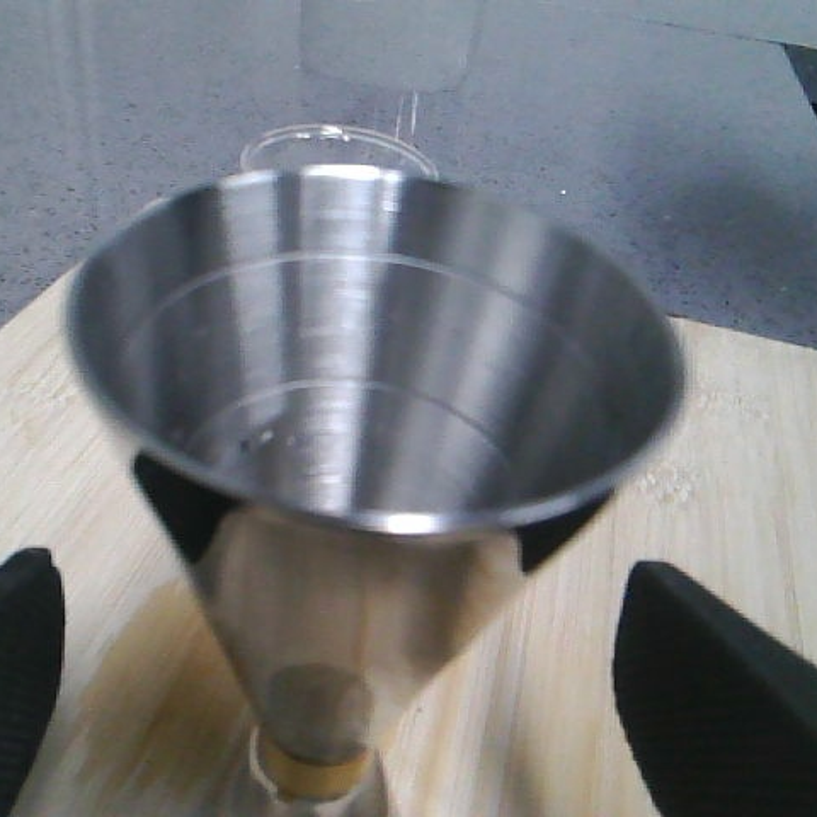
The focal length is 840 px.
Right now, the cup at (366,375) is 37mm from the gripper tips.
